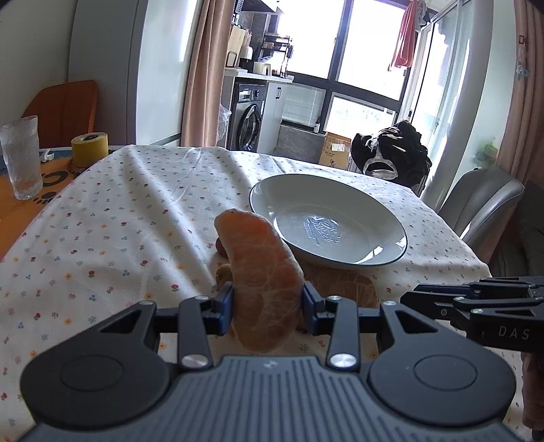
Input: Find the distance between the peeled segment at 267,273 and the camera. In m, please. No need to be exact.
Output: about 0.13 m
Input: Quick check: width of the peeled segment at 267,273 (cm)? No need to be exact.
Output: about 4 cm
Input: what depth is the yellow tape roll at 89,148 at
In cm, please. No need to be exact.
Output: about 37 cm
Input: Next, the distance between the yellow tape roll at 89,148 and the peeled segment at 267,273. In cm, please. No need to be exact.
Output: about 44 cm
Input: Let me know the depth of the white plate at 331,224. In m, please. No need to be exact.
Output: about 0.34 m
